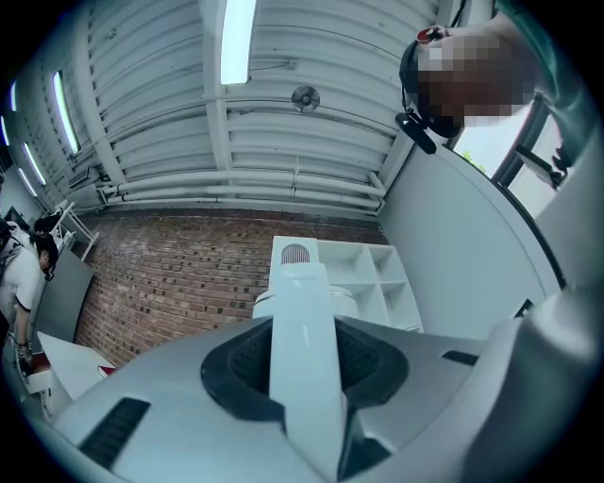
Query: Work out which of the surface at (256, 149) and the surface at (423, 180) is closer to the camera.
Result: The surface at (423, 180)
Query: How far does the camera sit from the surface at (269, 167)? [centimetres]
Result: Approximately 161cm
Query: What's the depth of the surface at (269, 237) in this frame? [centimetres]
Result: Approximately 142cm
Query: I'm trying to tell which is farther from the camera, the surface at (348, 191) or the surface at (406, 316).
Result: The surface at (348, 191)
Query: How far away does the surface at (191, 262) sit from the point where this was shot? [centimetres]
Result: Approximately 112cm
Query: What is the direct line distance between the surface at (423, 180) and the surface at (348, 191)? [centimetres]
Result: Approximately 81cm
